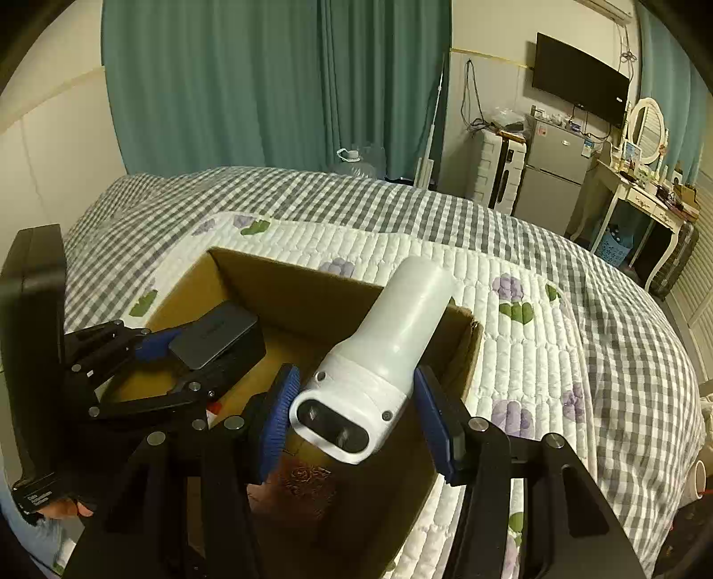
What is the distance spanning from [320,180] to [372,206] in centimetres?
13.3

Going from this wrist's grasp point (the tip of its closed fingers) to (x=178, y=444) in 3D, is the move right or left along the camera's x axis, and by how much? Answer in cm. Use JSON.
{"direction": "left", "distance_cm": 5.4}

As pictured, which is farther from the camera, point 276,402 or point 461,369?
point 461,369

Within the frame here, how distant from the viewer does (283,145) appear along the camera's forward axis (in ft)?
4.863

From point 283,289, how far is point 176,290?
9.2 cm

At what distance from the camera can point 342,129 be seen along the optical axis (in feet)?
6.111

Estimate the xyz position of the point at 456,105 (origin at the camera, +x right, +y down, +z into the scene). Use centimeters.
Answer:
(68.3, -132.3, 143.6)

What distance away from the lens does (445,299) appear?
0.134m

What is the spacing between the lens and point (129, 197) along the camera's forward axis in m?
0.553

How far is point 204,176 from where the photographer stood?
0.495 meters

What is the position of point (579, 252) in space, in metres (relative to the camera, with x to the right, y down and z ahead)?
(0.370, -0.077, 0.338)

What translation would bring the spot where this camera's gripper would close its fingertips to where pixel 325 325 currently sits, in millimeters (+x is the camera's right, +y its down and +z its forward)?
(-26, -15, 97)

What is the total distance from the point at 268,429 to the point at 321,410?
2.5 cm

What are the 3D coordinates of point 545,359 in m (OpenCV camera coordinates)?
(0.194, 0.061, 0.227)

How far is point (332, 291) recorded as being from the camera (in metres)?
0.188

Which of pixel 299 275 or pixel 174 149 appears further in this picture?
pixel 174 149

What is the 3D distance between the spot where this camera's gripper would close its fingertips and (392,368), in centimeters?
2.8

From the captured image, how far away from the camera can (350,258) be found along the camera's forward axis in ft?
1.096

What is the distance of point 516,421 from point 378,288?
0.174 m

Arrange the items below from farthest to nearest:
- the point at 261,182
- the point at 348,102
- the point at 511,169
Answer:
the point at 348,102, the point at 511,169, the point at 261,182

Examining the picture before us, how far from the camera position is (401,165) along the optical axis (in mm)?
1929

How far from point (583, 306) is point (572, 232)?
1.875 metres

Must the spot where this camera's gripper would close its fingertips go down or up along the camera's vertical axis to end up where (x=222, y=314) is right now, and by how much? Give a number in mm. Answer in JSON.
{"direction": "up", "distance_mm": 26}

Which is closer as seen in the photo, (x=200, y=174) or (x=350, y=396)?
(x=350, y=396)

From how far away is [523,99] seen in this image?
1.178m

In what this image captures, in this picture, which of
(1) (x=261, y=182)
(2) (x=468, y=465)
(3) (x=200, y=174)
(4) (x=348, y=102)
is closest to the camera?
(2) (x=468, y=465)

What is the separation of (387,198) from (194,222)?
0.312 metres
